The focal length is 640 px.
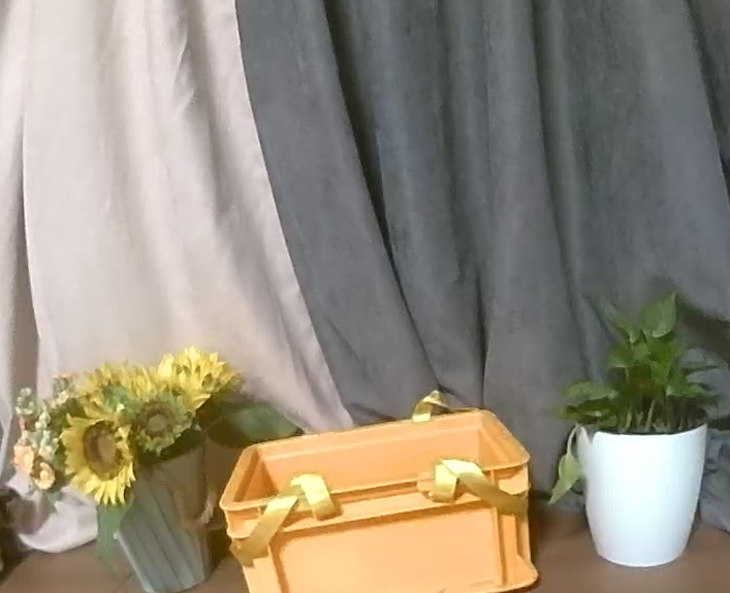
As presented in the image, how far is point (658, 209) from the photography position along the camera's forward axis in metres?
0.62

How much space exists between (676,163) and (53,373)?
0.81m

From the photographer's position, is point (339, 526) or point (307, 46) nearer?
point (339, 526)

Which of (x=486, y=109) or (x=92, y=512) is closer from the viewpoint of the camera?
(x=486, y=109)

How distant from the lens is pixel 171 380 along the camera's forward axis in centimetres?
69.4

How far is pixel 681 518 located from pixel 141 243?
71.6cm

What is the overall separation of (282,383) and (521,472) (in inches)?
13.64

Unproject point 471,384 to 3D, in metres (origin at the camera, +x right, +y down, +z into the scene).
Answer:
(0.129, 0.106, 0.757)

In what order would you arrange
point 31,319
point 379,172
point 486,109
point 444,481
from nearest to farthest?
point 444,481 → point 486,109 → point 379,172 → point 31,319

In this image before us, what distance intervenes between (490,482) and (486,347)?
0.24 meters

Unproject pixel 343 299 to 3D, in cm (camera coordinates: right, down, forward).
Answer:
(-2.5, 0.3, 75.5)

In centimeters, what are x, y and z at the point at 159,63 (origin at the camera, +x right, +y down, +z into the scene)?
(-26.5, -30.0, 73.2)

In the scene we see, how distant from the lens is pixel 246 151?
818 mm

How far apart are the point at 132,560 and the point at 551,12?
2.575 ft

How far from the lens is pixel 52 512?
0.89 metres

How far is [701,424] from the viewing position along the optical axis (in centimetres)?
54.9

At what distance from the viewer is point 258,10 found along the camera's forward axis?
76.0cm

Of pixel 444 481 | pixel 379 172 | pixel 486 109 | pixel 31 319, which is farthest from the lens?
pixel 31 319

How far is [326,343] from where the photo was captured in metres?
0.84

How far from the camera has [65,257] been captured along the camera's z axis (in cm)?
78.5

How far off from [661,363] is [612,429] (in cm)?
8.4

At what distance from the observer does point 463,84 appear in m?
0.71

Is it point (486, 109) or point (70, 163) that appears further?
point (70, 163)
